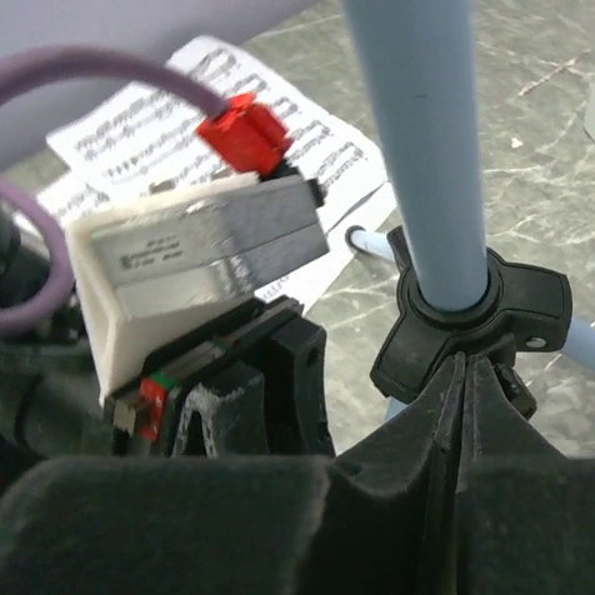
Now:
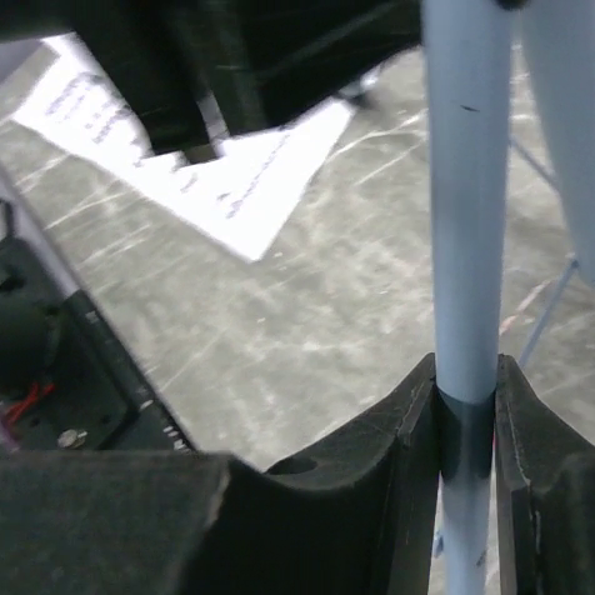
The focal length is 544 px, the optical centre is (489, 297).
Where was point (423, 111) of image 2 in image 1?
[391, 279]
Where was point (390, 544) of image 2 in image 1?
on the gripper
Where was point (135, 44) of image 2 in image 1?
moved
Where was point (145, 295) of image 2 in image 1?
hidden
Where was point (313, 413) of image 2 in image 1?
hidden
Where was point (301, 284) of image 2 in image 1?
hidden
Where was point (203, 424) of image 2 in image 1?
hidden
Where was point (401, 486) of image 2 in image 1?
on the gripper
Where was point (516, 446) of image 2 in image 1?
on the gripper
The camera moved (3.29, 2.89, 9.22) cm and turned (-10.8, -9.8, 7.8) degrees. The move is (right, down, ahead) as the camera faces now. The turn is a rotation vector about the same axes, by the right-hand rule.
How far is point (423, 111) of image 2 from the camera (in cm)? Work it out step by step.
Match in image 1: (391, 279)
Lens distortion: small
Corrected for the turn = (391, 279) rotated by (10.8, 9.8, -7.8) degrees = (475, 183)
Shift in y = 183 - 111 = 72 px
Pixels from centre = 183 - 297 = -114 px
Depth = (focal length * move down - pixels from centre * move ahead) / shift = (544 * 2.89 - (-114) * 9.22) / 72 = (1572.16 - (-1051.08)) / 72 = 2623.24 / 72 = 36.4 cm
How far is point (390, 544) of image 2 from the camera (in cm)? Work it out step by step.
Match in image 1: it moves with the camera, so can't triangulate
Estimated depth: about 6.5 cm
